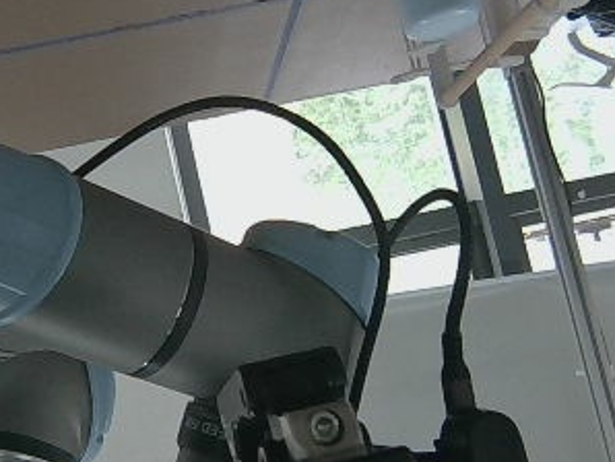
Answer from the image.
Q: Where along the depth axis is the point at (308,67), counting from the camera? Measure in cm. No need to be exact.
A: The distance from the camera to the point at (308,67) is 130 centimetres.
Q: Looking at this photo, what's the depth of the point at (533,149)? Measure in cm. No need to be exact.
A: In this image, the depth of the point at (533,149) is roughly 146 centimetres.
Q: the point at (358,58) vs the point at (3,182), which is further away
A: Of the point at (358,58) and the point at (3,182), the camera is farther from the point at (358,58).
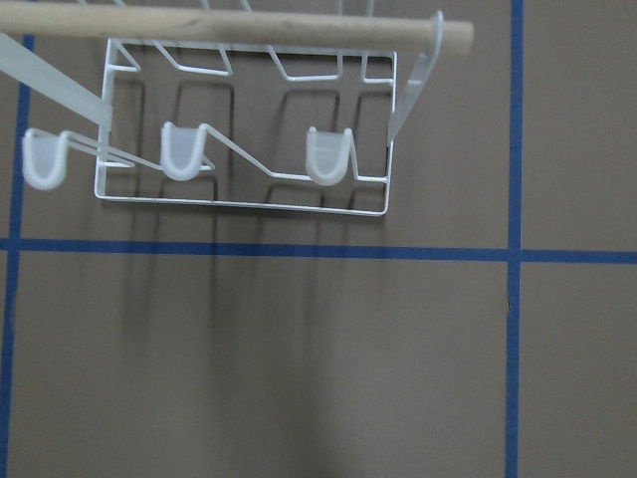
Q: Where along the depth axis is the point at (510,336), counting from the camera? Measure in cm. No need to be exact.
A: The distance from the camera to the point at (510,336) is 36 centimetres.
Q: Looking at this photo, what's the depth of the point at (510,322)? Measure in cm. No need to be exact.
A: In this image, the depth of the point at (510,322) is roughly 36 centimetres.
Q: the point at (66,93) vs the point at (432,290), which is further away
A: Of the point at (66,93) and the point at (432,290), the camera is farther from the point at (432,290).
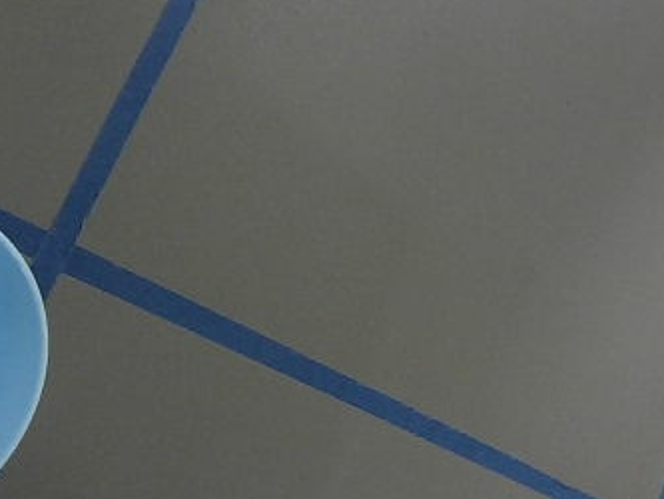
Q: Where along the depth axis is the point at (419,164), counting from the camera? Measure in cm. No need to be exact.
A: The distance from the camera to the point at (419,164) is 40 centimetres.
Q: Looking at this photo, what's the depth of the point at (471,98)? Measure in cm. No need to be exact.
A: In this image, the depth of the point at (471,98) is roughly 41 centimetres.
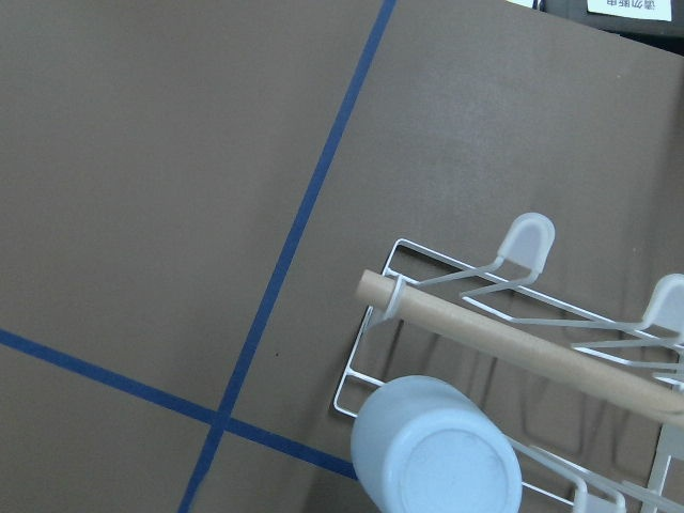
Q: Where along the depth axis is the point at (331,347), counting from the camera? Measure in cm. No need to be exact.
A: The distance from the camera to the point at (331,347) is 36 centimetres.
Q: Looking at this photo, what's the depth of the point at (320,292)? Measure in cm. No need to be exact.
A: In this image, the depth of the point at (320,292) is roughly 37 centimetres.
